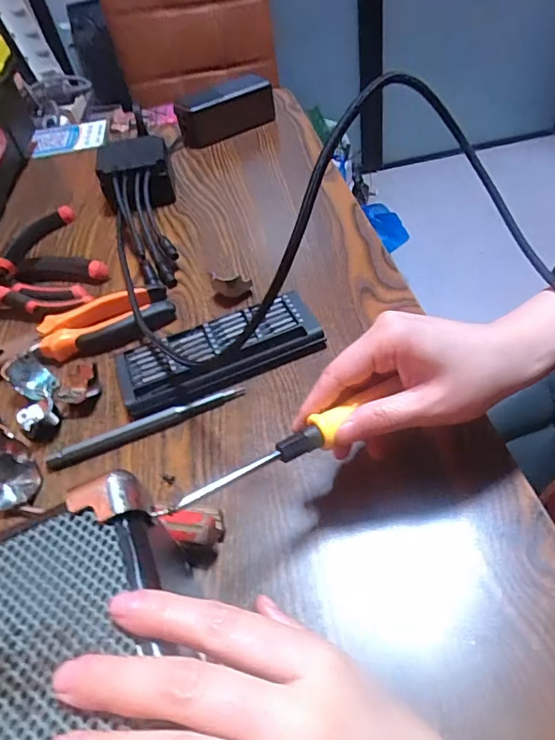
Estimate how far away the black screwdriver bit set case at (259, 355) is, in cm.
38.2
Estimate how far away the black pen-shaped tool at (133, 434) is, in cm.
34.2
